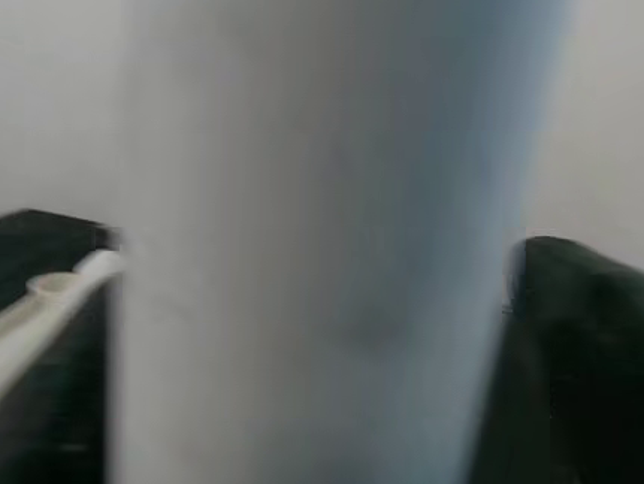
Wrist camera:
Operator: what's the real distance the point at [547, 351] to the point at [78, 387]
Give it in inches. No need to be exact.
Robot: It's about 2 inches.
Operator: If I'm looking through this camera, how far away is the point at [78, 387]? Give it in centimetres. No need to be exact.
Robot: The point at [78, 387] sits about 6 centimetres away.
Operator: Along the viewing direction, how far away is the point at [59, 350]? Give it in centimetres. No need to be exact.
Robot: Roughly 7 centimetres.
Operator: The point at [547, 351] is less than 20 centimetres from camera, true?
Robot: yep
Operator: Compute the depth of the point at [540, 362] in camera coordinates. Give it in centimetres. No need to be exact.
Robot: I'd say 8 centimetres.
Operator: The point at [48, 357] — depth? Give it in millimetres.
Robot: 65 millimetres or so.
